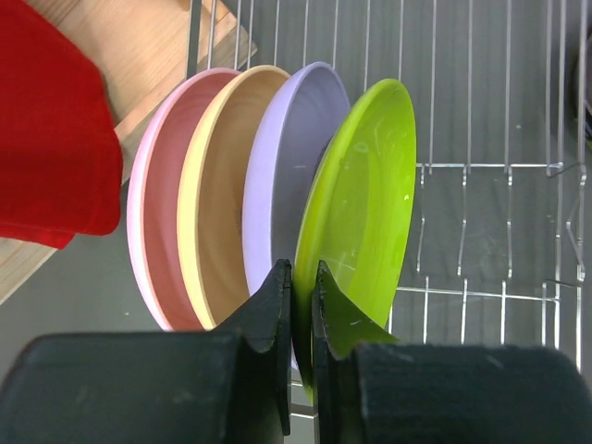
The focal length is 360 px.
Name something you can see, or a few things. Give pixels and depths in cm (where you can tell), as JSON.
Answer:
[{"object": "lavender plate", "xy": [287, 157], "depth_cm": 19.4}, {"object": "silver wire dish rack", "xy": [481, 166]}, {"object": "round lime green plastic plate", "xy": [361, 203], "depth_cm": 19.3}]

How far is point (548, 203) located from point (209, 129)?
11.61 inches

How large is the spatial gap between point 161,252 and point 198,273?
28 mm

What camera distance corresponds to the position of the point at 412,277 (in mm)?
333

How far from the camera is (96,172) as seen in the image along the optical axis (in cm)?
31.3

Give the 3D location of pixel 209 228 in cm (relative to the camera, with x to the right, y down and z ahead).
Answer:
(-4.5, 0.3, 18.0)

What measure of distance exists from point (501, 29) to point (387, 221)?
0.247 metres

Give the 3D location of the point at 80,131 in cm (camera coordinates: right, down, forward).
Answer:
(-19.9, -8.2, 32.3)

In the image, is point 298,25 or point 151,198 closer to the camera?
point 151,198

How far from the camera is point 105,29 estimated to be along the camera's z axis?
17.10 inches

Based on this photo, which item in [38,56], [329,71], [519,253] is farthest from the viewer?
[38,56]

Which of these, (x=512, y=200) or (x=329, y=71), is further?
(x=512, y=200)

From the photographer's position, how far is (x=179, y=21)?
40.9cm

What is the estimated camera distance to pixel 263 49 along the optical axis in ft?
1.263

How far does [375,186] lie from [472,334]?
0.198 metres

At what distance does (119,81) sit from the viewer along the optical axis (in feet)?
1.391

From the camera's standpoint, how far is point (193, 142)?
0.174 metres

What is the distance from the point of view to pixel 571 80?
306 millimetres
